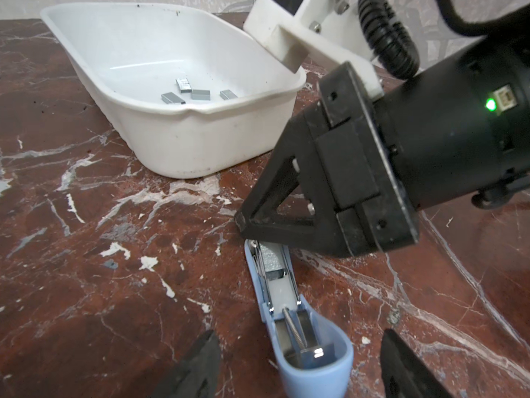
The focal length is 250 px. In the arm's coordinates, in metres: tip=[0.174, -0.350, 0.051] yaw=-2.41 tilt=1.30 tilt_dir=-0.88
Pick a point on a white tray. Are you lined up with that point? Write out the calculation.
White tray: at (133, 46)
Where the gripper would land if it went straight down: (291, 361)
Error right in the picture ≈ -0.200 m
Error up in the picture ≈ 0.312 m
Picture right, in the arm's axes = (cos(yaw), sin(yaw)) = (cos(-2.41), sin(-2.41)) = (-0.744, -0.668)
Picture up, in the arm's axes = (-sin(yaw), cos(yaw)) = (0.668, -0.744)
Move = error right * picture right + error up * picture up = -0.200 * (-0.744, -0.668) + 0.312 * (0.668, -0.744) = (0.357, -0.099) m
Goal = tip + move = (0.174, -0.350) + (0.357, -0.099) = (0.531, -0.449) m
Length of the move = sqrt(0.357^2 + (-0.099)^2) = 0.370 m
Lined up (within 0.02 m)? 0.370 >= 0.02, so no
